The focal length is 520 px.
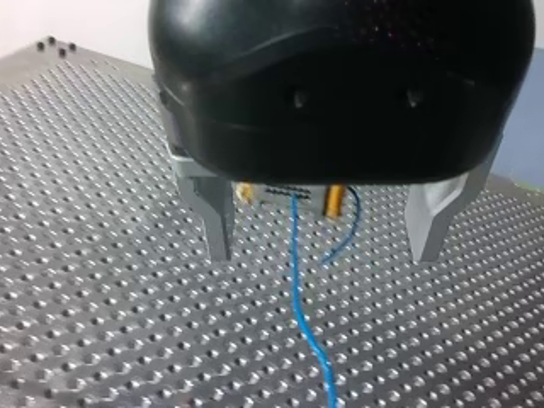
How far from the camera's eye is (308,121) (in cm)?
8.4

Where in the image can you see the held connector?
(286,194)

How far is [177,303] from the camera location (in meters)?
0.383

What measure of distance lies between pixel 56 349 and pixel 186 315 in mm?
88

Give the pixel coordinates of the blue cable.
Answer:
(298, 298)

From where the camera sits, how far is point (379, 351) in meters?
0.393

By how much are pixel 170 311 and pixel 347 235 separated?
208 mm

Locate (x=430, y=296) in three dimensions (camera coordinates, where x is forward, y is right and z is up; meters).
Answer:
(0.465, 0.144, -0.084)

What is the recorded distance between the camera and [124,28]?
79.1 cm

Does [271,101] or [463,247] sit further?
[463,247]

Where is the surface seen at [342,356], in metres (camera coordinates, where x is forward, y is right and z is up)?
(0.380, 0.052, -0.113)

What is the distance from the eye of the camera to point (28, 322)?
0.338m

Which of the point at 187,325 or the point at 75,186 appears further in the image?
the point at 75,186

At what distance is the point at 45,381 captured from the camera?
0.306 m

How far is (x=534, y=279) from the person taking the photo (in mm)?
536

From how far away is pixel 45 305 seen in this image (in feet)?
1.162

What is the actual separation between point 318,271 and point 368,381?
0.379 ft

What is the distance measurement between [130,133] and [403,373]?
1.248 feet

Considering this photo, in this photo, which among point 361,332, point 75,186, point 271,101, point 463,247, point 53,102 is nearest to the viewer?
point 271,101
